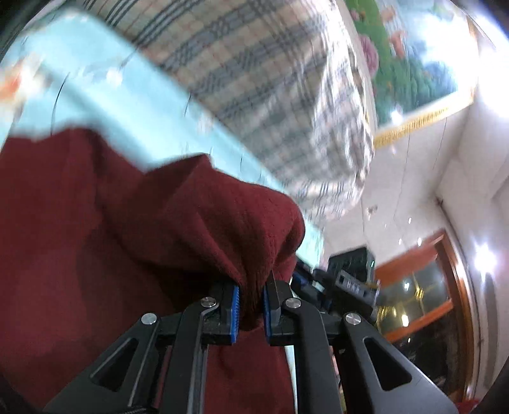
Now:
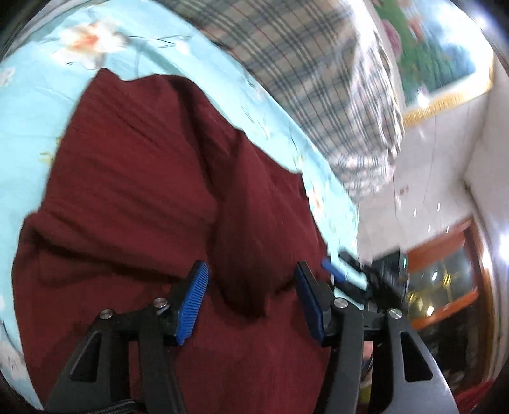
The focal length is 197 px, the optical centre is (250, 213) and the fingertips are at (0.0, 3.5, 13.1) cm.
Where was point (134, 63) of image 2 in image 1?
[52, 107]
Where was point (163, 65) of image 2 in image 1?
[82, 104]
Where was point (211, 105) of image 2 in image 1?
[126, 162]
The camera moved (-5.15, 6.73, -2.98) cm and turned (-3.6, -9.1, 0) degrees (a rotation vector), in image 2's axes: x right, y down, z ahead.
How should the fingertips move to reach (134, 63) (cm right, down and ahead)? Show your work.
Match in image 1: (52, 107)
Lens distortion: too large to triangulate
Depth by eye ≈ 15.4 cm
Right of the camera ≈ -14.1 cm
Down from the camera ≈ -18.2 cm
From the fingertips = (right, down, depth) − fingertips = (-14.1, -18.2, 15.4) − (0.0, 3.5, 13.1) = (-14.1, -21.7, 2.3) cm
Between the fingers? no
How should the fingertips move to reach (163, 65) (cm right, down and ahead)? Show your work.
Match in image 1: (82, 104)
Lens distortion: too large to triangulate
Depth by eye ≈ 18.7 cm
Right of the camera ≈ -11.6 cm
Down from the camera ≈ -19.8 cm
From the fingertips = (right, down, depth) − fingertips = (-11.6, -19.8, 18.7) − (0.0, 3.5, 13.1) = (-11.6, -23.3, 5.6) cm
Between the fingers? no
